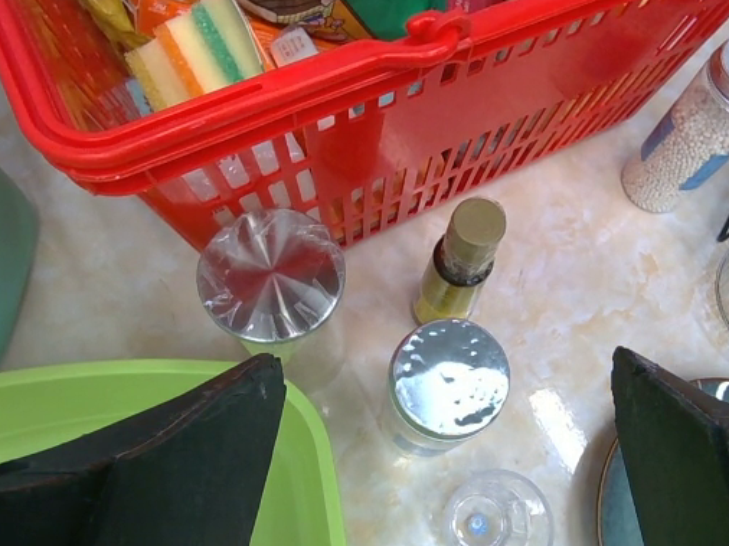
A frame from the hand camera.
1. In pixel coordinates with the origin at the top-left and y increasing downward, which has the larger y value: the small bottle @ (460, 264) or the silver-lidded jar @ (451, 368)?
The silver-lidded jar
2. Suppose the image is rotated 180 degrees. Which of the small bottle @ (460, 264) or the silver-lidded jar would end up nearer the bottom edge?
The small bottle
